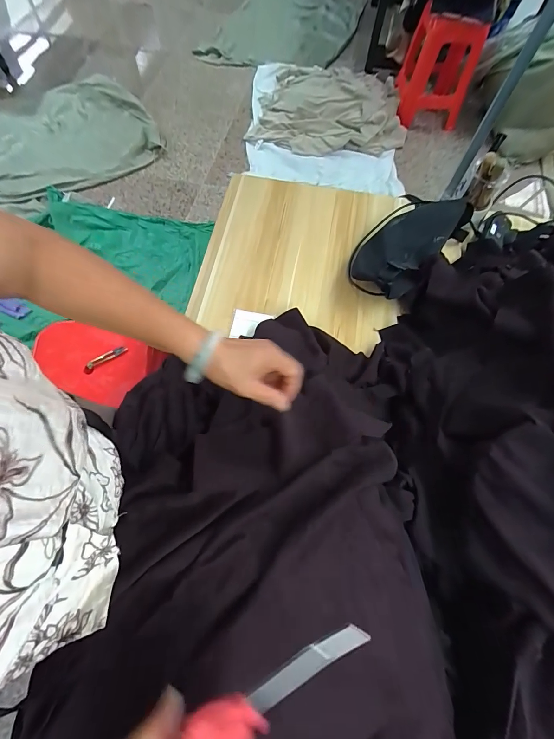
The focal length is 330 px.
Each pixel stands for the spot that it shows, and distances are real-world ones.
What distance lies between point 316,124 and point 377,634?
235.7 cm

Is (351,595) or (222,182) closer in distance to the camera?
(351,595)

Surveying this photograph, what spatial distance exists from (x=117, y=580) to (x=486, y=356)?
0.550 m

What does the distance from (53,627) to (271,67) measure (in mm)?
2927

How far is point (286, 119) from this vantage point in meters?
1.954

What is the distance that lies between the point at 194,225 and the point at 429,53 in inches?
68.42

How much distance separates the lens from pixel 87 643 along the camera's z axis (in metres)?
0.344

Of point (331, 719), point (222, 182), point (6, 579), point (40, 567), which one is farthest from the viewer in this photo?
point (222, 182)

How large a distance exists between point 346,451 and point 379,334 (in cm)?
32.6

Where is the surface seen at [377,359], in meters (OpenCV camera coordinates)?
(0.183, -0.017, 0.605)

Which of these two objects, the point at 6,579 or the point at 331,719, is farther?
the point at 331,719

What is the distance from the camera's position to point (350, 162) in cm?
196.3

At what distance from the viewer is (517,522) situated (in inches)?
15.18

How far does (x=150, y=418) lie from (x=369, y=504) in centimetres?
33.4

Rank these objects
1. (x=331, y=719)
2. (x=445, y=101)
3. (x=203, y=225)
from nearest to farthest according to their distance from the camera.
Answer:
(x=331, y=719), (x=203, y=225), (x=445, y=101)

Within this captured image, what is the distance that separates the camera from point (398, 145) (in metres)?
2.013

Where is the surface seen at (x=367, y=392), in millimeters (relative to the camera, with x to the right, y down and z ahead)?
(156, 40, 570)

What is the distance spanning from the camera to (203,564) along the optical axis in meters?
0.349

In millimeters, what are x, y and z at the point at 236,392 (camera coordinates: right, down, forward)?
(-46, 25, 374)

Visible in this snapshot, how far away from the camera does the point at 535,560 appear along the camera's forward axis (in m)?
0.367

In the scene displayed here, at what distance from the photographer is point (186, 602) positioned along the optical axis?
13.72 inches

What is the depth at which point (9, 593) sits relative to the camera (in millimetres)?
220

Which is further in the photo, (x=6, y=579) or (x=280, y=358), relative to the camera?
(x=280, y=358)
